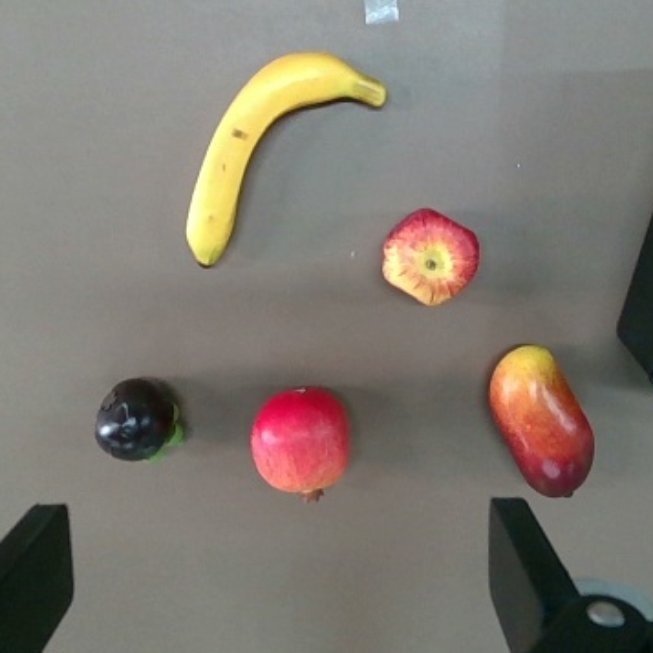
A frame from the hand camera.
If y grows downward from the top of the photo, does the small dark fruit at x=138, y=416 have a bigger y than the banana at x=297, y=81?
yes
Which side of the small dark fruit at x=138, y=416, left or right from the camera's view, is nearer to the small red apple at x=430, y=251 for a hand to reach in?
right
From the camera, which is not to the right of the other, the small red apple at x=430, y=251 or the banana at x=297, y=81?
the banana
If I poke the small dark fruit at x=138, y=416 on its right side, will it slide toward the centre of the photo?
no
